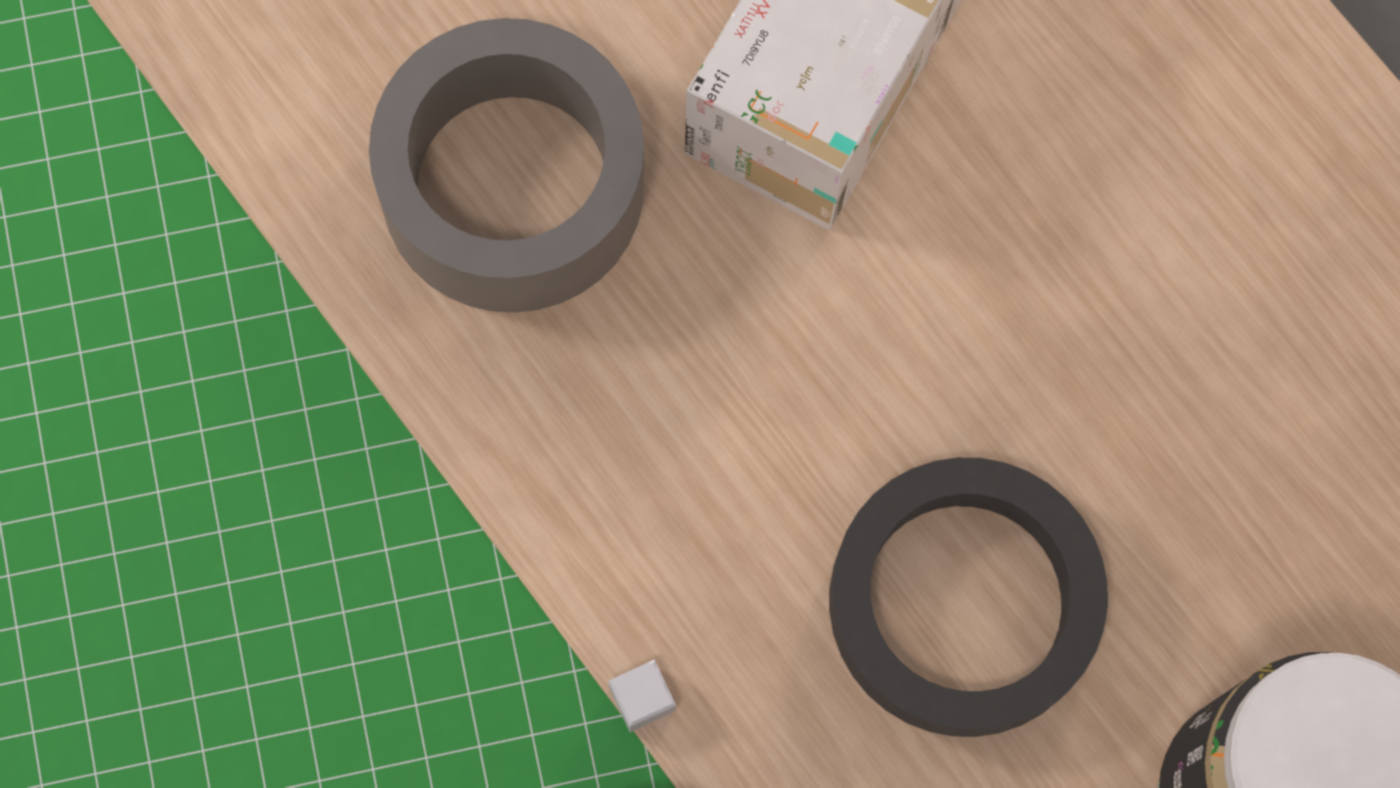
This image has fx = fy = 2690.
Relative to the camera, the point at 691,488 sits at a depth of 106 cm.
The distance between the lens and the cube at 642,695 is 102 cm.
The straight-line distance between the point at 1080,666 and the cube at 642,695 is 17 cm.
